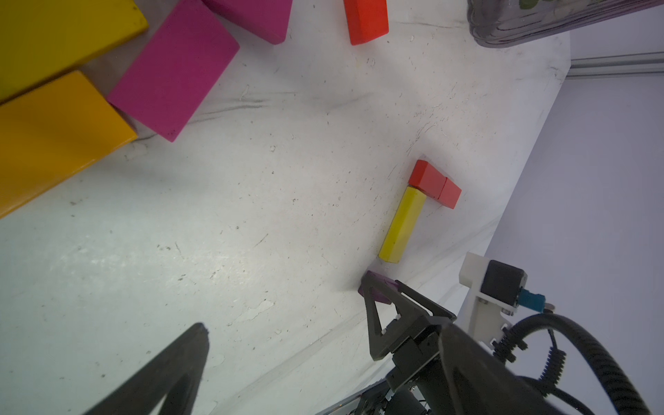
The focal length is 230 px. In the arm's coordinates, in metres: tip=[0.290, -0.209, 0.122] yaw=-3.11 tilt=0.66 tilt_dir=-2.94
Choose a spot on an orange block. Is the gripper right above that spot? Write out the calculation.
Orange block: at (54, 136)
Spot straight below the gripper: (241, 235)
Error right in the image ≈ -0.072 m
Error up in the image ≈ 0.072 m
Image right, in the arm's axes = (cos(yaw), sin(yaw)) = (cos(-3.11), sin(-3.11)) = (-1.000, -0.032)
Image up, in the arm's axes = (-sin(yaw), cos(yaw)) = (0.032, -1.000)
Move = error right × image right + error up × image up = -0.072 × (-1.000, -0.032) + 0.072 × (0.032, -1.000) = (0.074, -0.070) m
Goal = tip + move = (0.290, -0.209) + (0.074, -0.070) = (0.364, -0.279) m
Length of the move = √(0.074² + (-0.070)²) = 0.102 m
Lined up (within 0.02 m)? 0.102 ≥ 0.02, so no
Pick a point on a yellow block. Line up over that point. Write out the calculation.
Yellow block: at (54, 36)
Spot straight below the gripper: (241, 235)
Error right in the image ≈ -0.062 m
Error up in the image ≈ 0.105 m
Image right, in the arm's axes = (cos(yaw), sin(yaw)) = (cos(-3.11), sin(-3.11)) = (-1.000, -0.032)
Image up, in the arm's axes = (-sin(yaw), cos(yaw)) = (0.032, -1.000)
Move = error right × image right + error up × image up = -0.062 × (-1.000, -0.032) + 0.105 × (0.032, -1.000) = (0.065, -0.103) m
Goal = tip + move = (0.290, -0.209) + (0.065, -0.103) = (0.355, -0.312) m
Length of the move = √(0.065² + (-0.103)²) = 0.122 m
Lined up before moving (within 0.02 m)? 0.122 ≥ 0.02, so no
